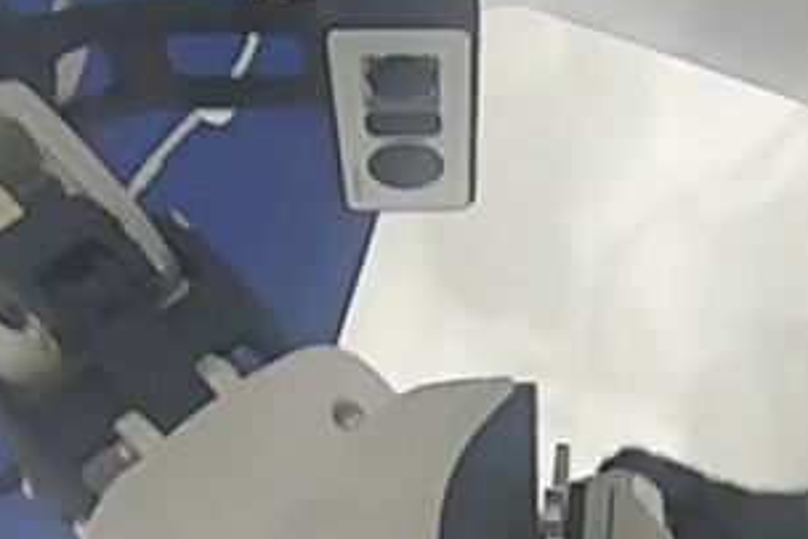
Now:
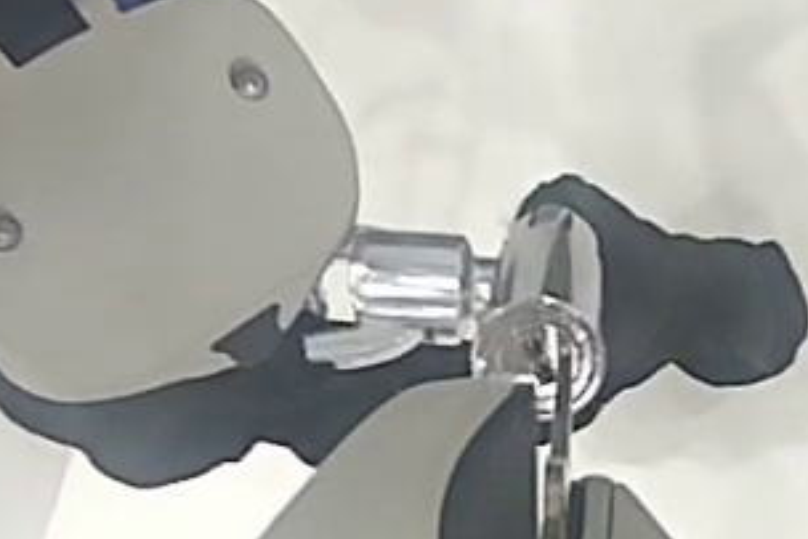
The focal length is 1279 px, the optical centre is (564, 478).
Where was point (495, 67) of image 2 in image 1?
[592, 325]
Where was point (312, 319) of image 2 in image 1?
out of view
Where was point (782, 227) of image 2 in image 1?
out of view
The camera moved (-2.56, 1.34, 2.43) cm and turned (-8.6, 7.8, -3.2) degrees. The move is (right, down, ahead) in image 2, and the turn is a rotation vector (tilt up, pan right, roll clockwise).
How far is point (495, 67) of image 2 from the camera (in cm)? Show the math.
Match in image 1: (592, 325)
Lens distortion: small
Corrected for the turn = (592, 325) rotated by (8.6, -7.8, 3.2) degrees = (430, 120)
Shift in x = 430 − 495 = -65 px
Pixels from centre = 430 − 564 = -134 px
Depth = (focal length × move right − pixels from centre × move ahead) ÷ shift = (1279 × (-2.56) − (-134) × 2.43) ÷ (-65) = (-3274.24 − (-325.62)) ÷ (-65) = -2948.62 ÷ (-65) = 45.4 cm
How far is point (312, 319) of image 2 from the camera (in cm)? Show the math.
Match in image 1: out of view, so can't triangulate
Depth by eye ≈ 18.8 cm
